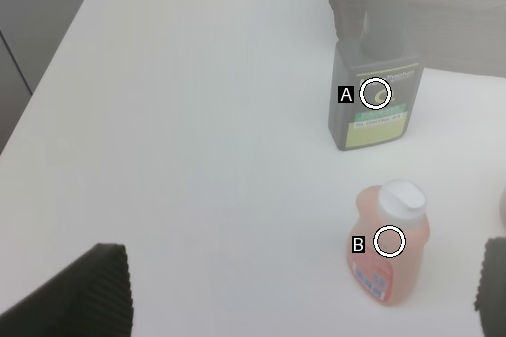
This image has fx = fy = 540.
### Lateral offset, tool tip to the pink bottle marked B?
Right by 67 mm.

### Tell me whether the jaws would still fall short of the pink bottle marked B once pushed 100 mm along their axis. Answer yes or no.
Yes.

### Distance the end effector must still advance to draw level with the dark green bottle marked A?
346 mm.

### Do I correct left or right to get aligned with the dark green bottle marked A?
Right.

